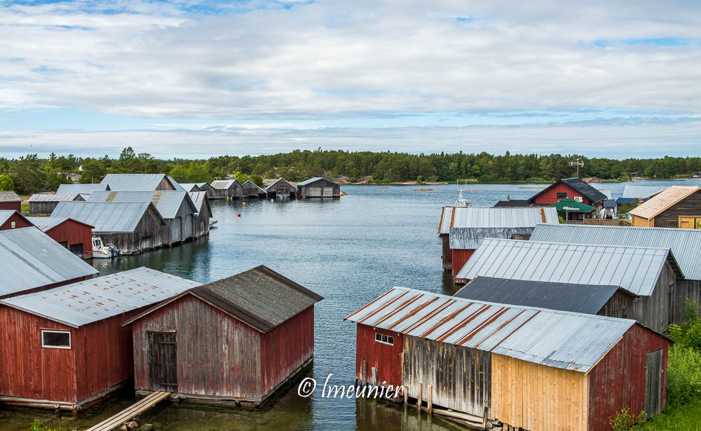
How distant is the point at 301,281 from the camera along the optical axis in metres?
42.4

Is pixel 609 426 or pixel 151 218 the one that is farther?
pixel 151 218

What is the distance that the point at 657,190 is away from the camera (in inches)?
2904

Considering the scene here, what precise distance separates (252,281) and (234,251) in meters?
36.0

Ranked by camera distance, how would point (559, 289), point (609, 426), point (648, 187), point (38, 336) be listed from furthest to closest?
point (648, 187) > point (559, 289) > point (38, 336) > point (609, 426)

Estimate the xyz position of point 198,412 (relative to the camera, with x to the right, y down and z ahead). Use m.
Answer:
(-4.86, 6.31, 19.64)

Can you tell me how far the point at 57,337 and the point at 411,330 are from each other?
11.2m

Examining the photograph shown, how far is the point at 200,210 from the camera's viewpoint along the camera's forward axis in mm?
70625

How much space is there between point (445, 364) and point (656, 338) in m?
6.09

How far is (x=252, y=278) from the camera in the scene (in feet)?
76.9

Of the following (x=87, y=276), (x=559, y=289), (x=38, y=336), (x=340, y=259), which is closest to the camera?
(x=38, y=336)

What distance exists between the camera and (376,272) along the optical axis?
151 ft

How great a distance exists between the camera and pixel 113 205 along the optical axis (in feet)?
198

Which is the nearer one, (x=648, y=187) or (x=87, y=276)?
(x=87, y=276)

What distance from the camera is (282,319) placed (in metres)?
21.0

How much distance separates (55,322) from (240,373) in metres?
5.99

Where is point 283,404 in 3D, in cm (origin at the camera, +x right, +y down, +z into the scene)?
(-223, 631, 2042)

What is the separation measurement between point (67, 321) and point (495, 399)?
43.2 ft

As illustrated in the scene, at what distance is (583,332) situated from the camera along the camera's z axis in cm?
1706

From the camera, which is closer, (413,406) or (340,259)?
(413,406)

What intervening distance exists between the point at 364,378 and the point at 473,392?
14.6 feet

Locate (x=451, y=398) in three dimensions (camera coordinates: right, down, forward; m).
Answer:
(3.04, 5.49, 18.39)

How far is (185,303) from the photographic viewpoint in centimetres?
1983
